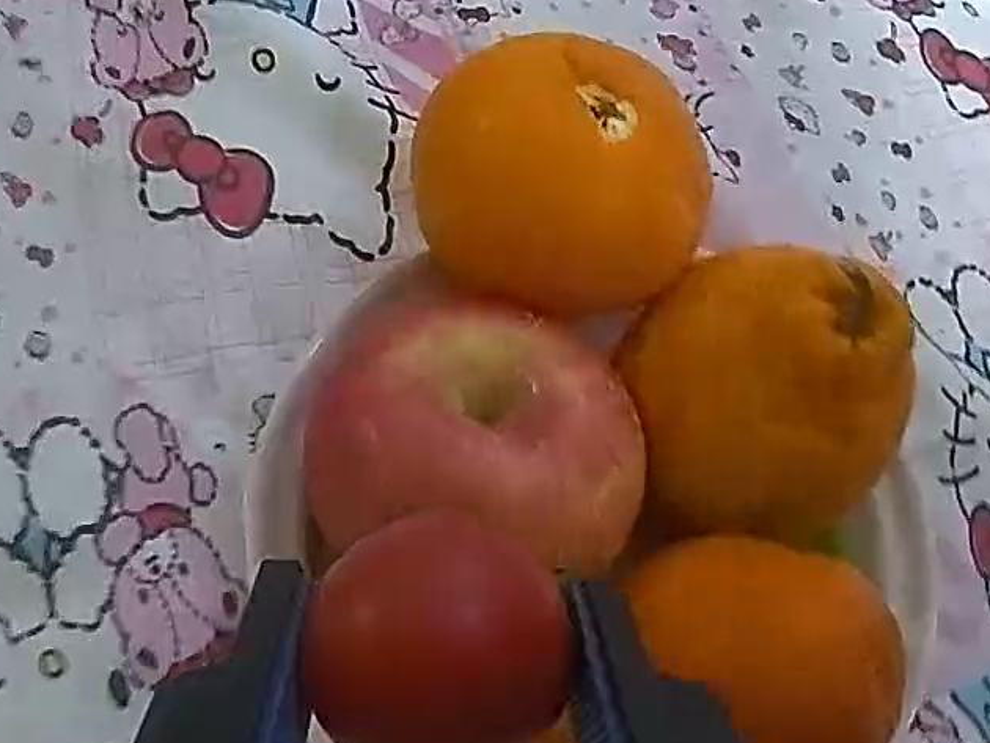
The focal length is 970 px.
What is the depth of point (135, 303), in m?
0.281
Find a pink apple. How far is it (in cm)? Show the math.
Pixel: (469, 429)
Endpoints: (302, 419), (644, 445)
Size in the image = sqrt((644 - 302)**2 + (445 - 419)**2) = 343 px
Real size ~ 7.9 cm
Distance from the camera = focal length * real size / size in the image = 970 * 7.9 / 343 = 22.3 cm
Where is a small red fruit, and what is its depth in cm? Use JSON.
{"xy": [439, 641], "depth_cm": 10.3}
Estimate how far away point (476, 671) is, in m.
0.103
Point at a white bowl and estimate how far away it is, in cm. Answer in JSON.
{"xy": [898, 539], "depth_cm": 26.7}
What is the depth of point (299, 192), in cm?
30.8
